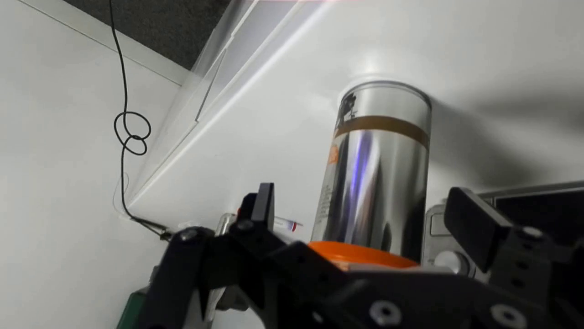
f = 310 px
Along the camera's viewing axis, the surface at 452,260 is 32.5 cm out.
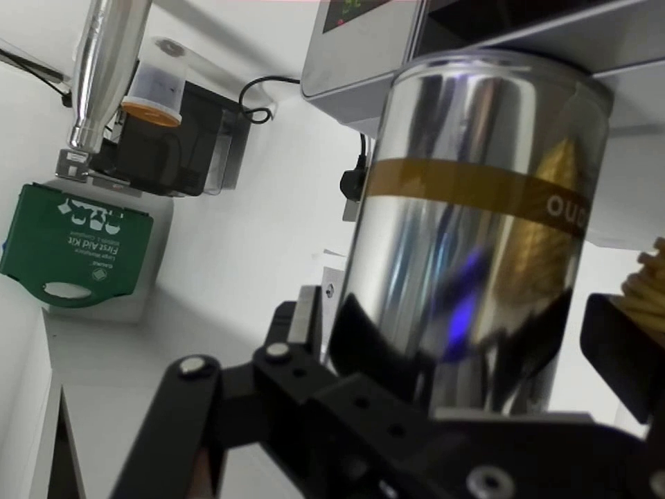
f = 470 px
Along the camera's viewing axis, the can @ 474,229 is 12.8 cm out.
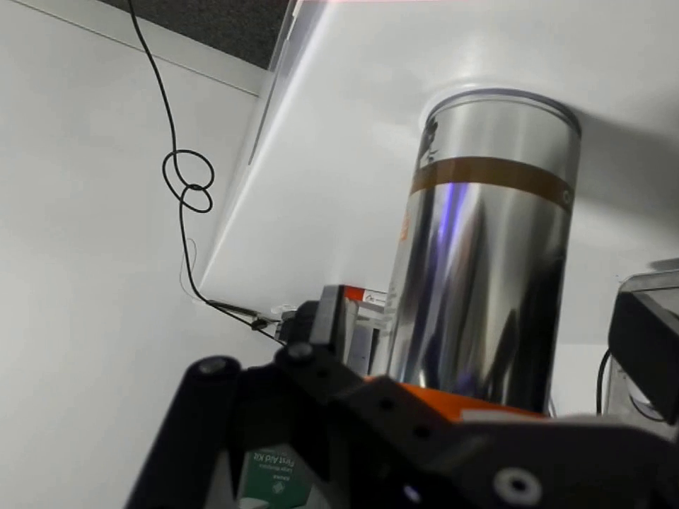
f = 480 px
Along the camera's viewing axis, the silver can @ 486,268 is 18.0 cm out.
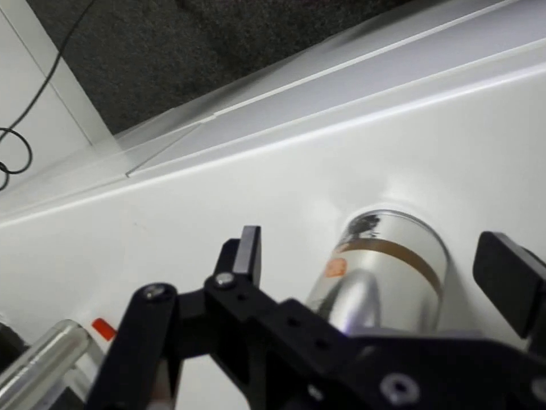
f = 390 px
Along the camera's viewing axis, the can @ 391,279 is 20.8 cm out.
